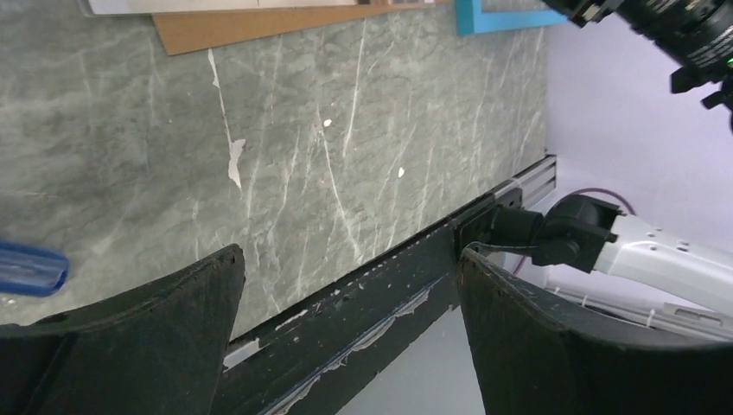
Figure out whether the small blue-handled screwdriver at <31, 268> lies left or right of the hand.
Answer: The small blue-handled screwdriver at <31, 268>? left.
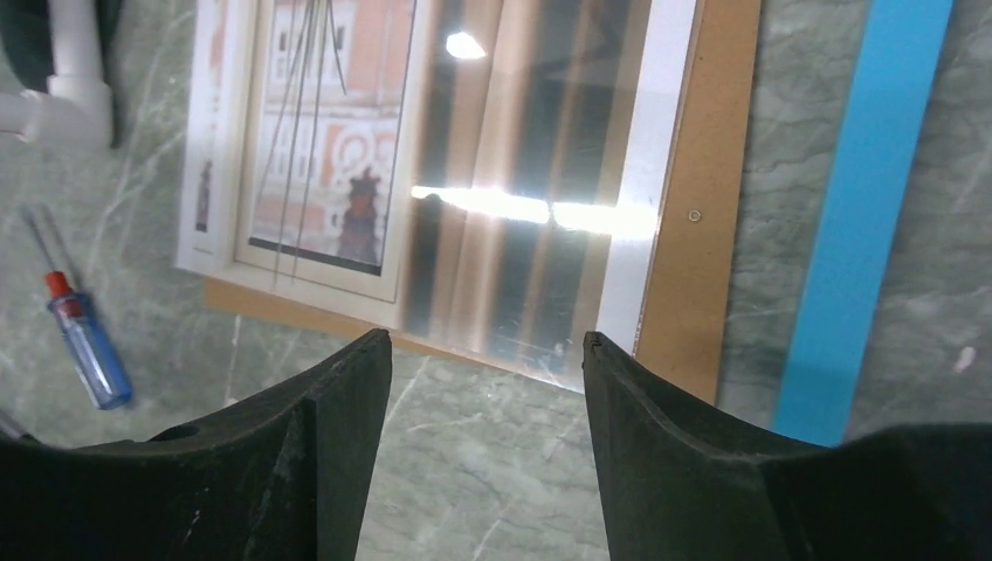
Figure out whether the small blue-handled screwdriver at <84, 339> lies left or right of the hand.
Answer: The small blue-handled screwdriver at <84, 339>? left.
